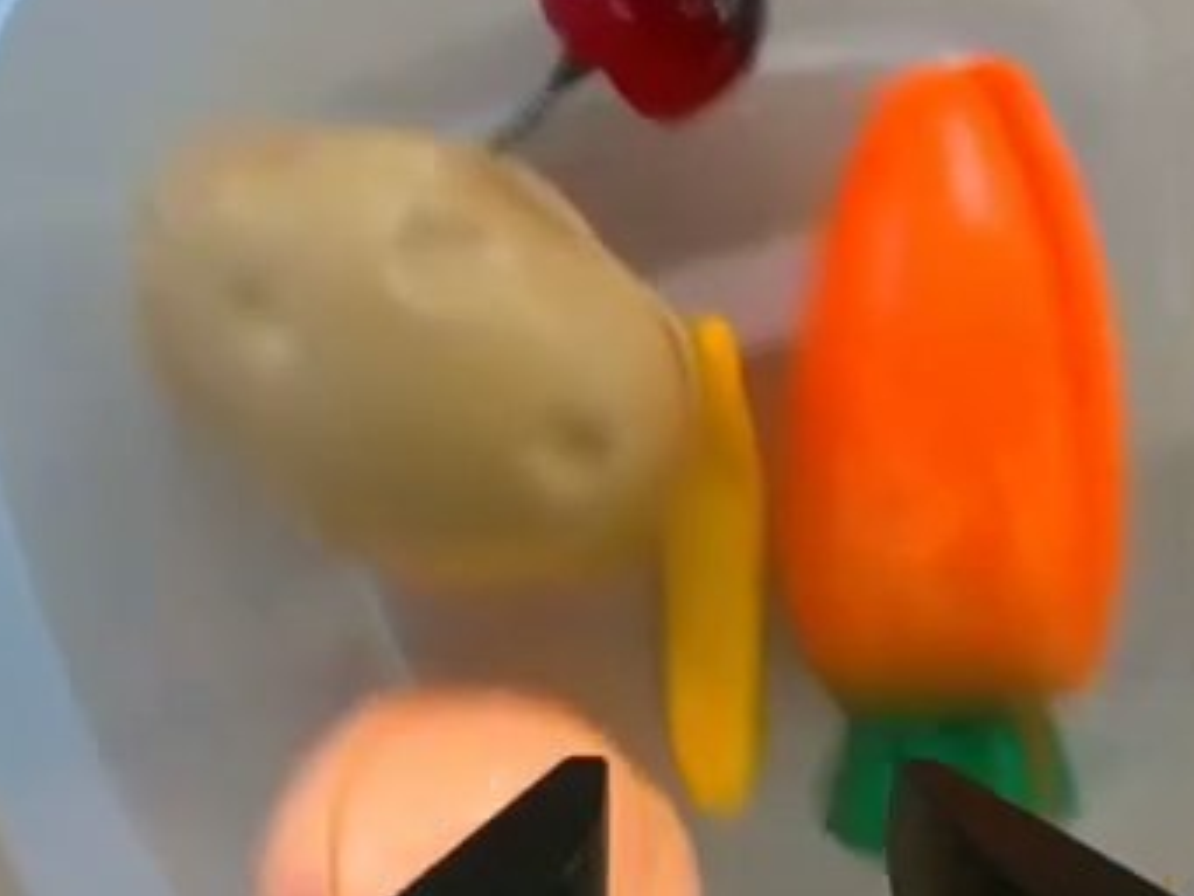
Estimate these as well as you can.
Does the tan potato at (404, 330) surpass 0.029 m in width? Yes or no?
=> yes
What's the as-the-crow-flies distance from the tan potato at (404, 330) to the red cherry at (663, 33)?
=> about 0.044 m
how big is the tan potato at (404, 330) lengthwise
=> about 0.056 m
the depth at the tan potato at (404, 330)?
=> about 0.102 m
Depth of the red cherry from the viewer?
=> about 0.116 m
